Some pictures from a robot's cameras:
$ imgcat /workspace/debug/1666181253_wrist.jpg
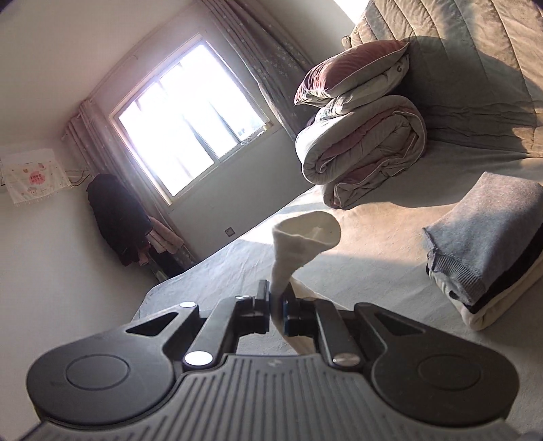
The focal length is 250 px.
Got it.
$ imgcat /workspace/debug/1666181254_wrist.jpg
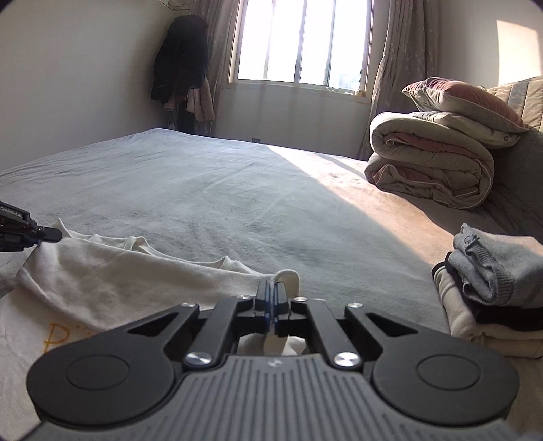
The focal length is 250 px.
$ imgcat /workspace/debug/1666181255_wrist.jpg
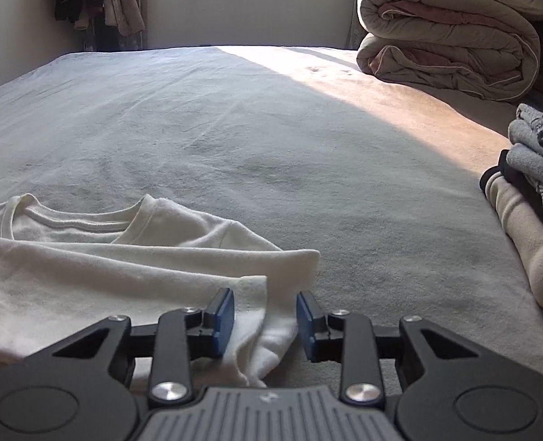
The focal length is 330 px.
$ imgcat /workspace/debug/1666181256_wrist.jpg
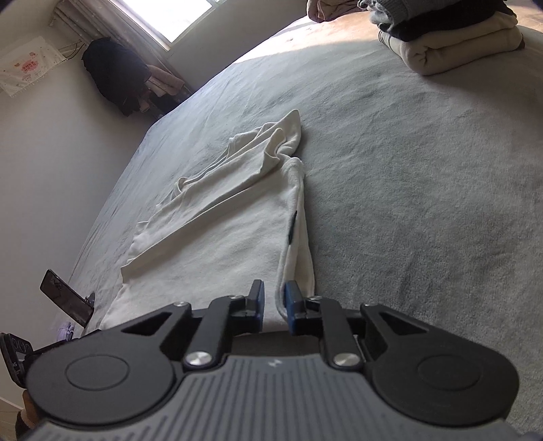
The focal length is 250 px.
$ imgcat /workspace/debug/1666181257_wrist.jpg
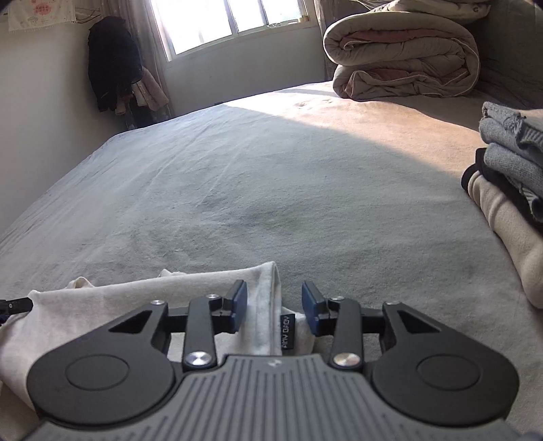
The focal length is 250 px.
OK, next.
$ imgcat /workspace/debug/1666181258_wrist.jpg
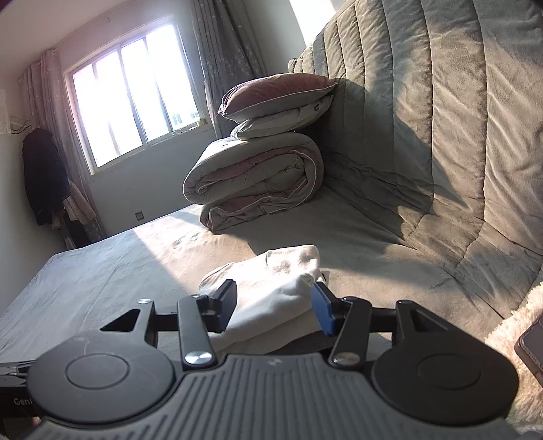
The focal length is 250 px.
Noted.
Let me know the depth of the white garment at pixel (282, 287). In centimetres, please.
26 centimetres.
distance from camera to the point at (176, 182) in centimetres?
239 centimetres.
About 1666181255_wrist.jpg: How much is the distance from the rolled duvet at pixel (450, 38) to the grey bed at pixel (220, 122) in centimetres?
63 centimetres.
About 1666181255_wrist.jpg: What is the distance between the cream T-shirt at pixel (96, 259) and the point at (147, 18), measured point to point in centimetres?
260 centimetres.
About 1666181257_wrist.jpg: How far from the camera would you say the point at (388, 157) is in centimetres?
33 centimetres.
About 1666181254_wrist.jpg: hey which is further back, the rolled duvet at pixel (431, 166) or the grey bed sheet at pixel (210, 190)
The rolled duvet.
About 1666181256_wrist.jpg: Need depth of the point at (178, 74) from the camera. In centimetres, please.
224 centimetres.
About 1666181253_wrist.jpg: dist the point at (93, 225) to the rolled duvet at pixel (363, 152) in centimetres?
263 centimetres.
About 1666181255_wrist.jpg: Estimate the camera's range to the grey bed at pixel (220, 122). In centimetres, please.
43 centimetres.
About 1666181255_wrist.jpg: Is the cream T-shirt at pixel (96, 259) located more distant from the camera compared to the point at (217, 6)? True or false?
False.
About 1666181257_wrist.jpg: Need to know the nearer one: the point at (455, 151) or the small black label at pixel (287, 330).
The small black label at pixel (287, 330).
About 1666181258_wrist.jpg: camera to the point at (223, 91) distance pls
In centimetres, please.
201 centimetres.
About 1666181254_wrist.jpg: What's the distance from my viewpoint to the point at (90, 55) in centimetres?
125 centimetres.
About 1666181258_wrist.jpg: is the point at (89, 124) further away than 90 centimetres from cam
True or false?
True.
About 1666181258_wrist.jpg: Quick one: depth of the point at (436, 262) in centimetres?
38 centimetres.
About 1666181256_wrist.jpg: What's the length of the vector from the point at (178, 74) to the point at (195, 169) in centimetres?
247 centimetres.
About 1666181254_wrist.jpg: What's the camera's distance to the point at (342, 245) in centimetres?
42 centimetres.
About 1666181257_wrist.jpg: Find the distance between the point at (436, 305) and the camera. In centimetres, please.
15 centimetres.
